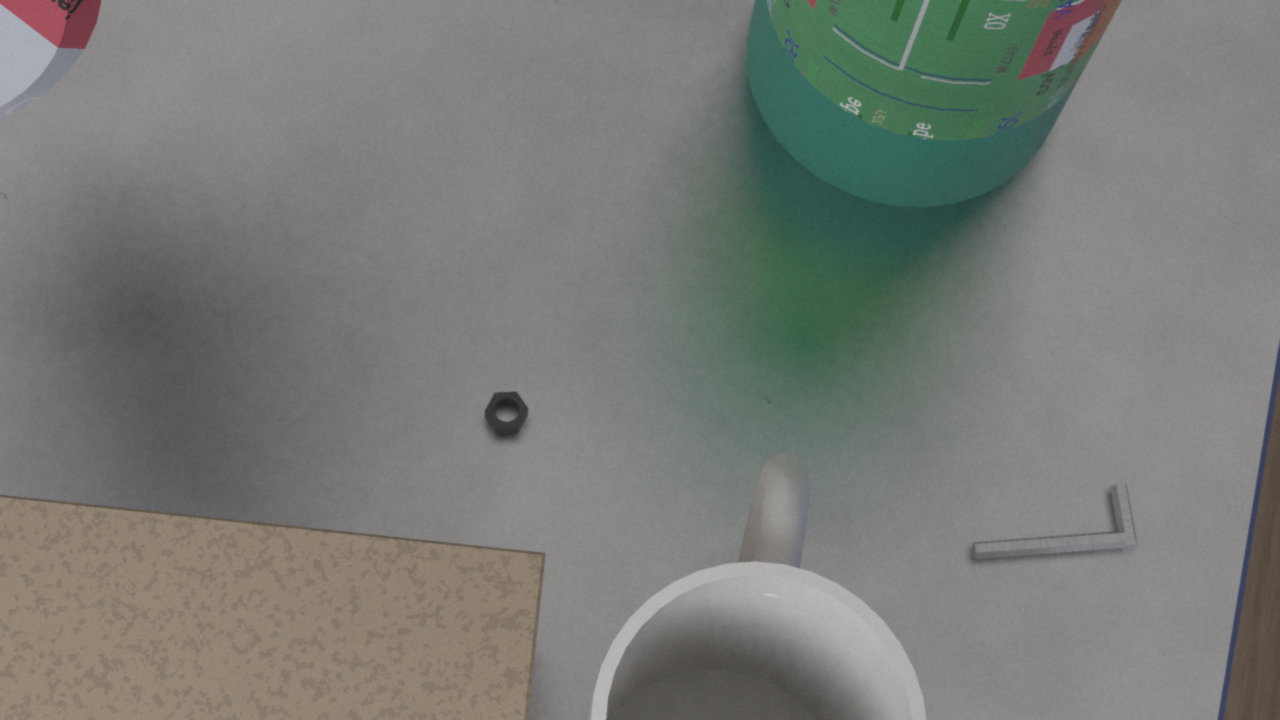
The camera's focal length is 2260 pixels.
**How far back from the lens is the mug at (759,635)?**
Roughly 51.6 centimetres from the viewpoint.

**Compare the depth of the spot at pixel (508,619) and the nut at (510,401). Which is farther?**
The nut at (510,401) is the more distant one.

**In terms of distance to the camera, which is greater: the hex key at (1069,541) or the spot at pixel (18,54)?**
The hex key at (1069,541) lies farther out.

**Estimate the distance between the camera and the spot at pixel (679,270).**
The depth is 59.3 centimetres.

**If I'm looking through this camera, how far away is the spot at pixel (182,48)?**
Somewhere near 60.5 centimetres.

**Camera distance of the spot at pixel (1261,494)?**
Close to 143.5 centimetres.

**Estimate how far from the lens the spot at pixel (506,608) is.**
47.5 centimetres, roughly.

